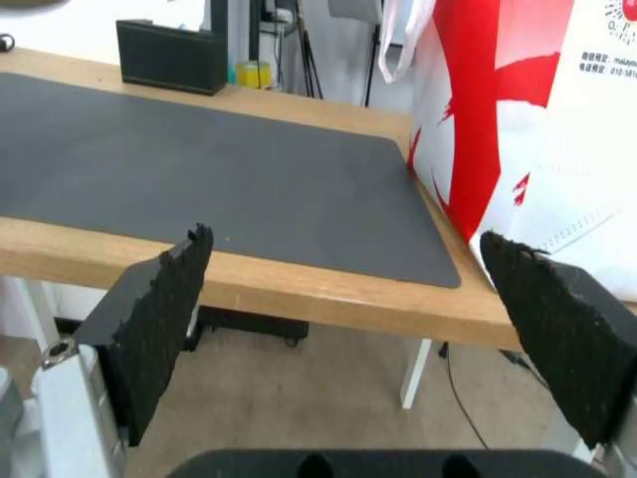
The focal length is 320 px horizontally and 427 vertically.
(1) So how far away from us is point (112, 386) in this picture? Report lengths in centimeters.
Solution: approx. 7.6 centimeters
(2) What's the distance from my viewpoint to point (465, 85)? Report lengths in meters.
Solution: approx. 0.296 meters
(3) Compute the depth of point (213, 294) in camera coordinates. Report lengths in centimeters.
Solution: approx. 28.1 centimeters
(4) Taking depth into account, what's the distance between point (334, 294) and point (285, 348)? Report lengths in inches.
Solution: approx. 48.8 inches
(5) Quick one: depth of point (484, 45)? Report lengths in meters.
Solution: approx. 0.271 meters
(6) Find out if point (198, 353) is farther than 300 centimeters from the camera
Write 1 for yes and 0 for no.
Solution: 0
